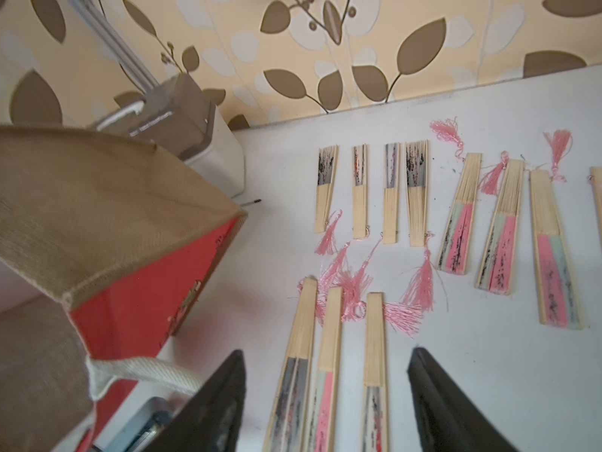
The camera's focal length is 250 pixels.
When you look at this picture and think about how far things are from the camera, which would you say is nearer, the surface at (180, 47) or the surface at (355, 177)?
[a] the surface at (180, 47)
[b] the surface at (355, 177)
-> [b]
For this image, determine the depth of the surface at (250, 377).
[a] 36.7 centimetres
[b] 20.9 centimetres
[c] 11.9 centimetres
-> [a]
Which is nearest the camera out of the surface at (554, 205) and the surface at (208, 418)?
[a] the surface at (208, 418)
[b] the surface at (554, 205)
-> [a]
Could you work out the distance between the surface at (252, 120) and the surface at (180, 47)?
[a] 6.2 centimetres
[b] 14.8 centimetres
[c] 23.0 centimetres
[d] 9.6 centimetres
-> [c]
Along the viewing direction, how far away is the surface at (594, 312)?
[a] 15.4 centimetres
[b] 24.1 centimetres
[c] 9.9 centimetres
-> [b]
What's the camera's distance to the surface at (252, 120)?
[a] 77.1 centimetres
[b] 41.9 centimetres
[c] 141.9 centimetres
-> [a]
How far do you reckon the surface at (355, 177) is from the surface at (594, 312)?
[a] 36.0 centimetres
[b] 307.5 centimetres
[c] 150.4 centimetres
[d] 73.6 centimetres
-> [a]
